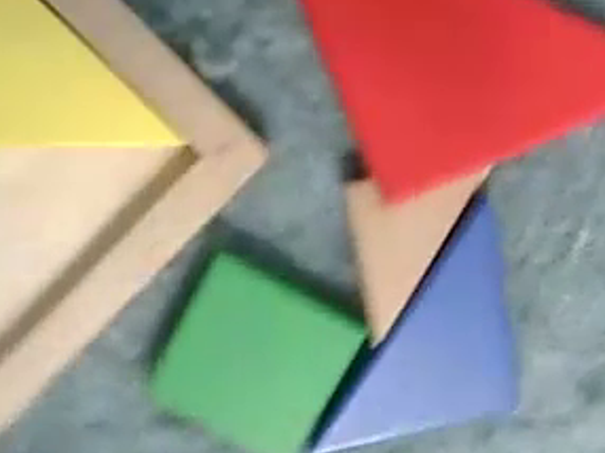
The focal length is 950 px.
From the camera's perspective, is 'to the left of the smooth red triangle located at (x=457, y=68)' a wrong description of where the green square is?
No.
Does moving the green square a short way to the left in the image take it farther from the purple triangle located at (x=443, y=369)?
Yes.
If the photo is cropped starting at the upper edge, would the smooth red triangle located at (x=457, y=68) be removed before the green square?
Yes.
